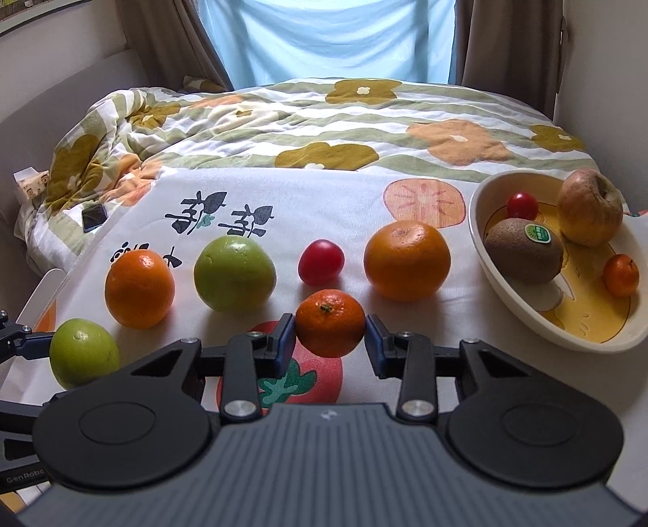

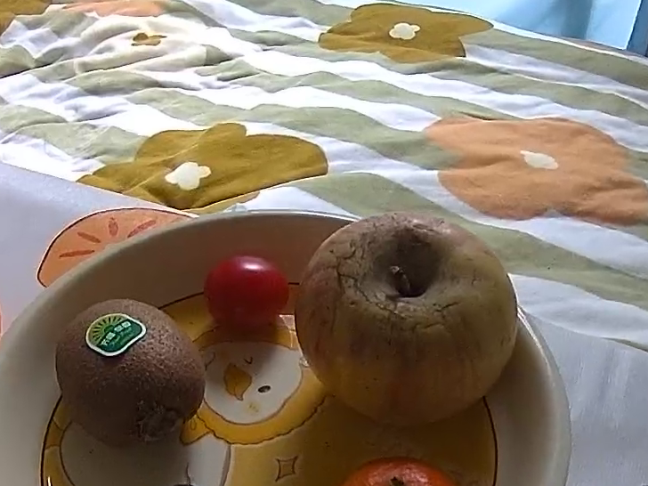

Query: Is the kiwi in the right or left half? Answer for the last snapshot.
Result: Left.
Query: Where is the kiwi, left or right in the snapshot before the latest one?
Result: Right.
